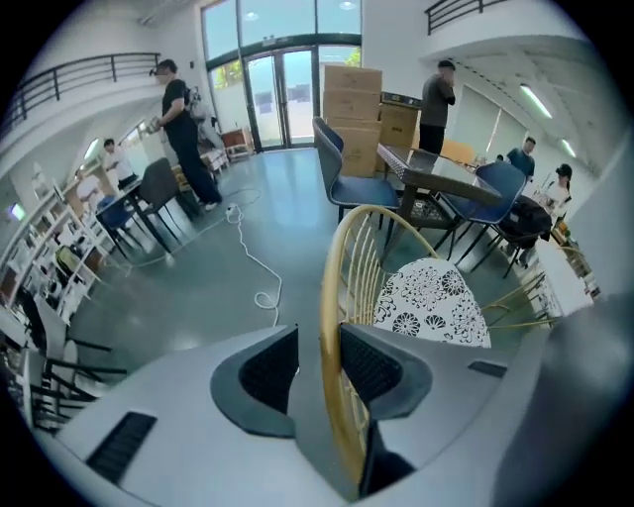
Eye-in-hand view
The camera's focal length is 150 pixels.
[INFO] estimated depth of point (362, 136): 1.54 m
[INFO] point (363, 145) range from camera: 1.62 m
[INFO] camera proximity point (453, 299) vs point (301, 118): Point (453, 299)
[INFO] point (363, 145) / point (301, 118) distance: 1.84 m
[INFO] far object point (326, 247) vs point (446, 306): Point (326, 247)
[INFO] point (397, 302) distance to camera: 0.37 m
